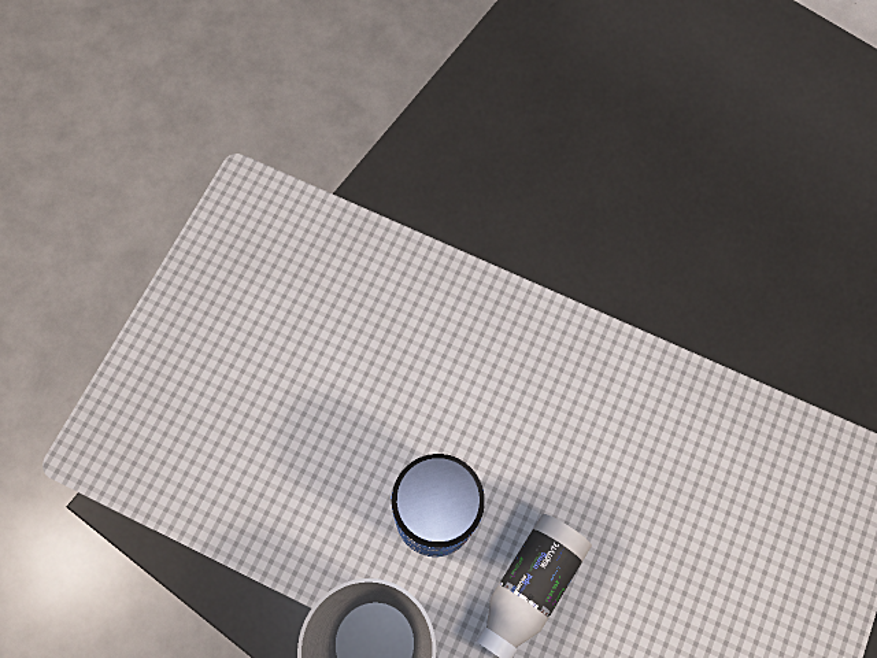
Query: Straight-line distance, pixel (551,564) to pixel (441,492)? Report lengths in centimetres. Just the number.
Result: 12.3
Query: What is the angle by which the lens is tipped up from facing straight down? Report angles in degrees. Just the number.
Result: 17
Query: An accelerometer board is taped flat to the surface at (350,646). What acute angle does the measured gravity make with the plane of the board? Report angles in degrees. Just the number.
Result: 90
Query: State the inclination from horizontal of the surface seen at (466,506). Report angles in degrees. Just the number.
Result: 0
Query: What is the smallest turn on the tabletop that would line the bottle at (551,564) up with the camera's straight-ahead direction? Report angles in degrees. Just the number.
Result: 30
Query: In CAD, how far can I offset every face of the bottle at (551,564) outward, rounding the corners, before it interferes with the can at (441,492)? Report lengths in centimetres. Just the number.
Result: 3.9
